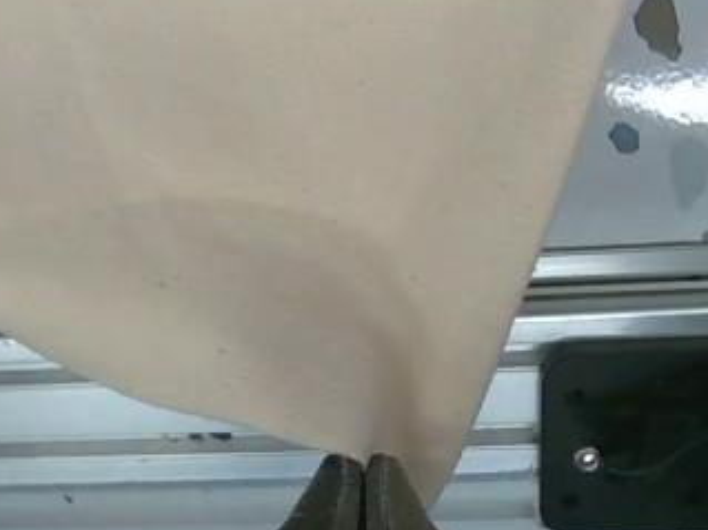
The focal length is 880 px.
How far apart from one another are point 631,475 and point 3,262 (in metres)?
0.245

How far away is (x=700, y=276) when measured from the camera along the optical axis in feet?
0.874

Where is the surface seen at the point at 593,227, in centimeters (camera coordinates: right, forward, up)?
(7.2, 26.3, 1.1)

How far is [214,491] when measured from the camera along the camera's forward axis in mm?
308

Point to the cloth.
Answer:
(203, 120)

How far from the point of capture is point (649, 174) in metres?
0.256

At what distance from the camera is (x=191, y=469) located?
305 mm

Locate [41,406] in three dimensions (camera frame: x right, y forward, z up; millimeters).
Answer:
(-109, 302, -50)

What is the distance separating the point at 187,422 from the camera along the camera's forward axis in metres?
0.299

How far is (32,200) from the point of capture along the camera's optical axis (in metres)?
0.337

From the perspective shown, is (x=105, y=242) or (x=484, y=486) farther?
(x=105, y=242)

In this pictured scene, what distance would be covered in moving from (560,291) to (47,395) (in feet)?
0.577

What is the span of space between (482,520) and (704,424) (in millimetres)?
83

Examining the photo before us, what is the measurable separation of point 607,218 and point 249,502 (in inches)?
6.20

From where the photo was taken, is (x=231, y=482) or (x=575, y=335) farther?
(x=231, y=482)

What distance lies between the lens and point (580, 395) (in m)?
0.276

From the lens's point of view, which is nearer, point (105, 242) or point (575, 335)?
point (575, 335)

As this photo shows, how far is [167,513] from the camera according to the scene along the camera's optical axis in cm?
31.3
